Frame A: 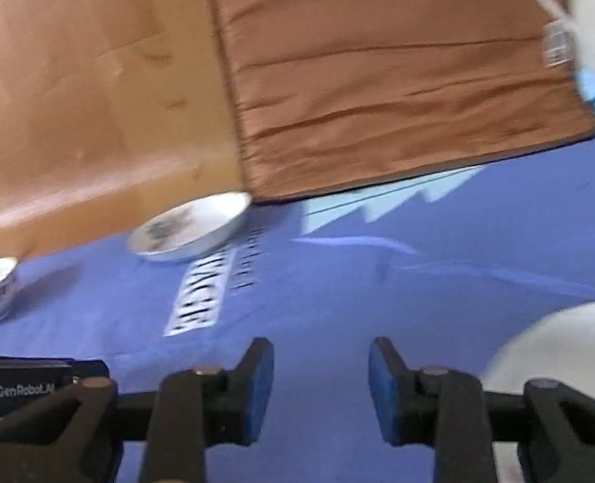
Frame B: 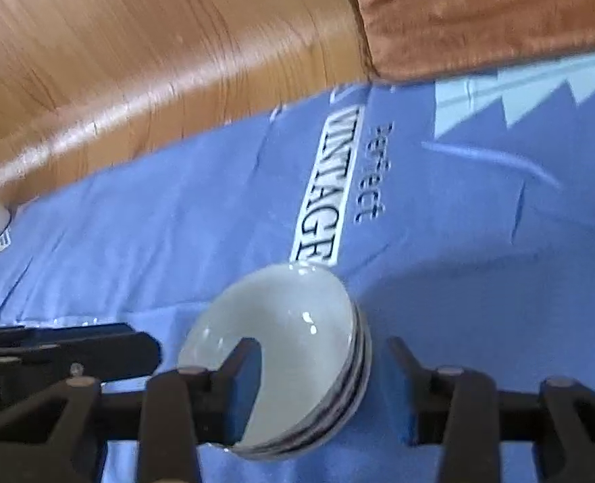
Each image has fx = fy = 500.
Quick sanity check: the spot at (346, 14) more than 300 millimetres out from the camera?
Yes.
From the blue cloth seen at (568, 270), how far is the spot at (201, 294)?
234 millimetres.
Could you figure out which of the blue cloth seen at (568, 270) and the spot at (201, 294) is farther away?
The spot at (201, 294).
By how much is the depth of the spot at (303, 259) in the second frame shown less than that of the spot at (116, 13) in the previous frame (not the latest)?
161 millimetres.
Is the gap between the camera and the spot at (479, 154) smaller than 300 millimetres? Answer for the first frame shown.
No.
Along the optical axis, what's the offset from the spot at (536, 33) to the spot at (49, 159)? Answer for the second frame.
333 millimetres.
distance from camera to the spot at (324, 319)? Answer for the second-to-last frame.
287 millimetres.
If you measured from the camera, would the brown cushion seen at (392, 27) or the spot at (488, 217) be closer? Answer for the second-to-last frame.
The spot at (488, 217).
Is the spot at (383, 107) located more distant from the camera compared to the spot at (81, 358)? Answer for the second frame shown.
Yes.
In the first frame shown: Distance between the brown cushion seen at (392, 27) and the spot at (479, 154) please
158 millimetres.
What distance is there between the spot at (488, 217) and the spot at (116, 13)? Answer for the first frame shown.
428 millimetres.
